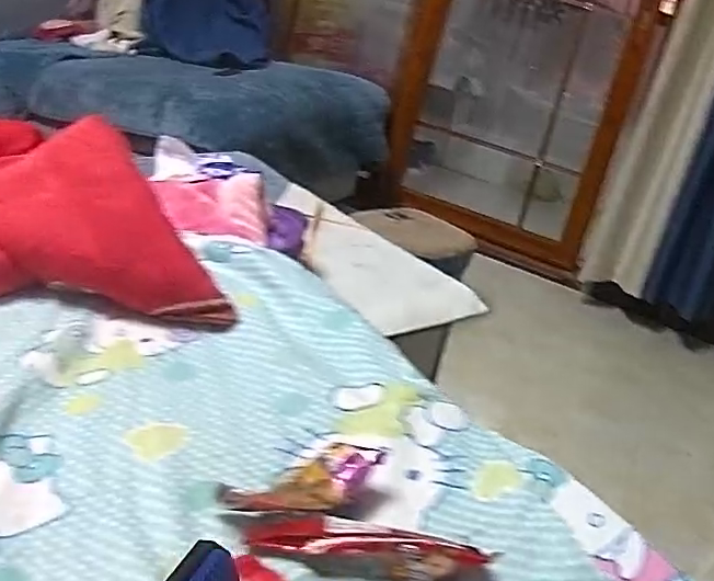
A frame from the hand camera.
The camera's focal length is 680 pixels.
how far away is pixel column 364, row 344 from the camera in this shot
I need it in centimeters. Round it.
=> Approximately 45 cm.
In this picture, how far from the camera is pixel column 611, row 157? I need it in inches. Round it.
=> Approximately 86 in.
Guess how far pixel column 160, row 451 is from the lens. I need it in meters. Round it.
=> Approximately 0.33 m.
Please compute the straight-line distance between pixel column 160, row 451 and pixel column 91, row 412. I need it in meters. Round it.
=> Approximately 0.05 m.
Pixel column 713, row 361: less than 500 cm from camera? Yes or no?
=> Yes.
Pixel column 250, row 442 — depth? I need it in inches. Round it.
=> Approximately 14 in.
